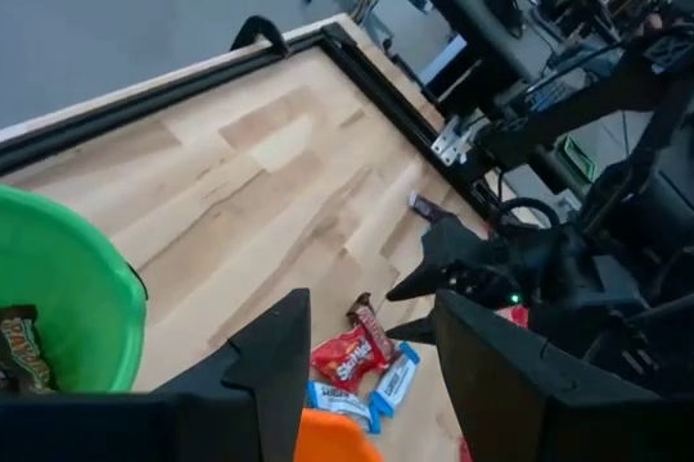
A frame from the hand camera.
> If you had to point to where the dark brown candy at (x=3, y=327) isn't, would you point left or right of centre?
Right
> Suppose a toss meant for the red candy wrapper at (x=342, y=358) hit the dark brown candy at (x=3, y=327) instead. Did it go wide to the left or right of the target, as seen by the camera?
Left
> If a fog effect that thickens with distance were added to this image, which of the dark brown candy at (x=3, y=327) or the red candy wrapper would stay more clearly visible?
The dark brown candy
